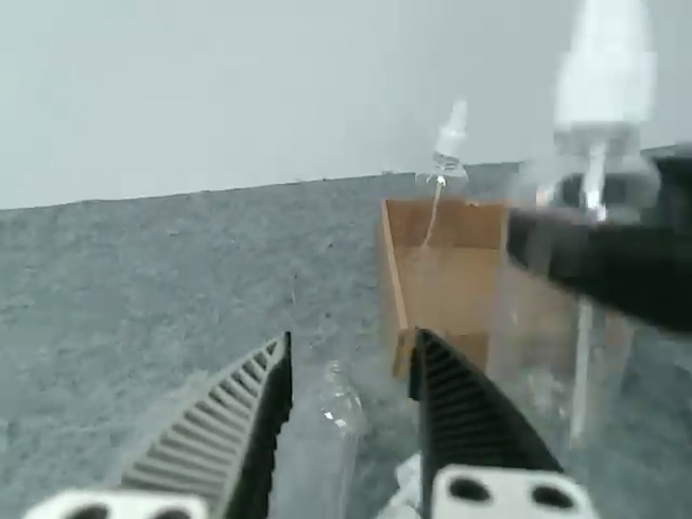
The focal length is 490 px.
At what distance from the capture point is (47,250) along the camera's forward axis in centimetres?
48.9

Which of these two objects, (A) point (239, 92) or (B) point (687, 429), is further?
(A) point (239, 92)

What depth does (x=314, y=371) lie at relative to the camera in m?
0.38

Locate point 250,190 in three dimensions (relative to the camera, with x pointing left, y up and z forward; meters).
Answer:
(0.114, 0.087, 0.588)

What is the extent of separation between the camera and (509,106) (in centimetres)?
64.7

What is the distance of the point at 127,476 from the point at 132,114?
56.0 centimetres

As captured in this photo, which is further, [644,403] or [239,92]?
[239,92]

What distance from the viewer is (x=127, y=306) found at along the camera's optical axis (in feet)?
1.42

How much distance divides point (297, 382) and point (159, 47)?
38.9 centimetres

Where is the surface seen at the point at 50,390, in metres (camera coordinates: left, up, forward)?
(0.218, -0.095, 0.363)

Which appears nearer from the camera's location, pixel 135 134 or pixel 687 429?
pixel 687 429

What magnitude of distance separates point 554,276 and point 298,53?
51.1cm

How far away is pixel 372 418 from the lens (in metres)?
0.34

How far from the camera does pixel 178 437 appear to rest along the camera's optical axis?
88 mm

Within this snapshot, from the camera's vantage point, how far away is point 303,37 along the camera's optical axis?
1.784ft

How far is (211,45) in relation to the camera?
531 millimetres

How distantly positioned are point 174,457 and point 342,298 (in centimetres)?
37.1
